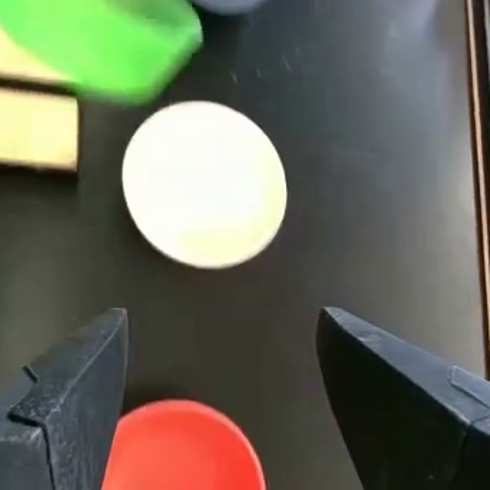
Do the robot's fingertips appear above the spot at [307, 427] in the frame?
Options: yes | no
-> yes
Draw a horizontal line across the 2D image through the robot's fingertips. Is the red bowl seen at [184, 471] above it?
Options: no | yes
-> no
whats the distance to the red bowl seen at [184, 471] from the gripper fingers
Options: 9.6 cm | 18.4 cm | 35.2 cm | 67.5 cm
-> 35.2 cm
